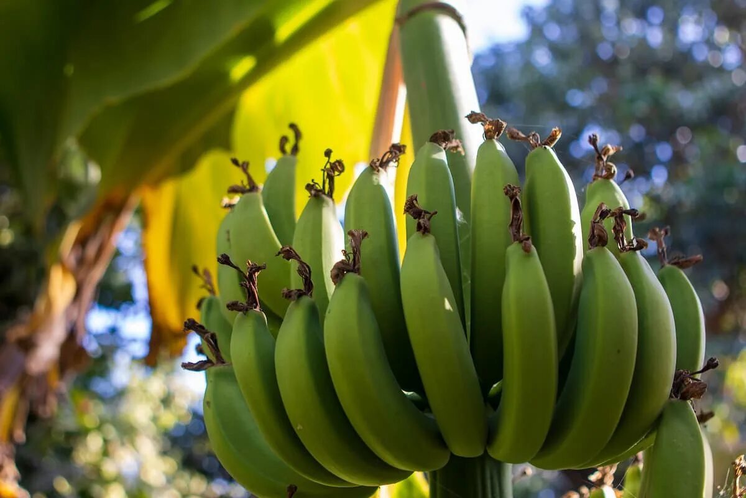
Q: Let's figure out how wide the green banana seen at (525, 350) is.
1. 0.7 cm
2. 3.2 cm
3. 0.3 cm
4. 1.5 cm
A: 2
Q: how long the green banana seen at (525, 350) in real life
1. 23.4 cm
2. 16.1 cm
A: 2
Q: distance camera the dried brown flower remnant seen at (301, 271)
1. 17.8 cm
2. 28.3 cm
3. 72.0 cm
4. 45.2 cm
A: 3
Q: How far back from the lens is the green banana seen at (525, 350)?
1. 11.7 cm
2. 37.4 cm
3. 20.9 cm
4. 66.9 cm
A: 4
